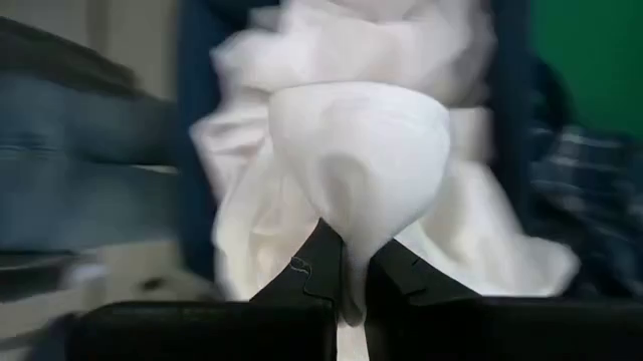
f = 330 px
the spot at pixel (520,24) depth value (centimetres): 20.6
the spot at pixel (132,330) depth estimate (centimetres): 3.3
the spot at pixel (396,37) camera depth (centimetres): 23.1
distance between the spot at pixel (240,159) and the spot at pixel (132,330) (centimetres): 24.2
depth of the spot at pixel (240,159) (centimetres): 26.9
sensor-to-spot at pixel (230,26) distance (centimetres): 33.5
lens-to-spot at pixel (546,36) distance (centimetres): 29.9
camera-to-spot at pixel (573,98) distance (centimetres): 28.9
